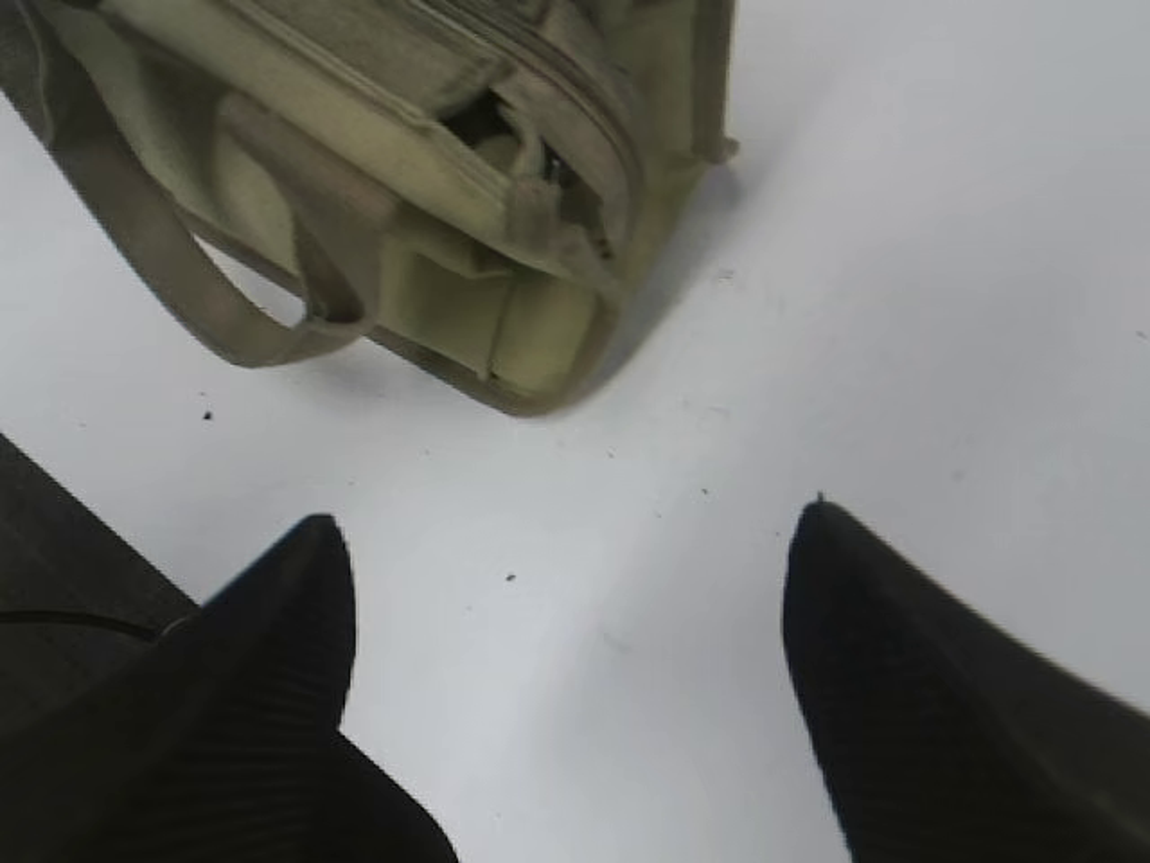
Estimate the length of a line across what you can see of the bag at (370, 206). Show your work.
Actual size ≈ 22.9 cm
Edge pixels: (90, 206), (683, 206)
Size in pixels = 683 - 90 = 593 px
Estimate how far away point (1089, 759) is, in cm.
6.5
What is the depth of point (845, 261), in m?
0.39
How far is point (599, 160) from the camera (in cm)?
24.4
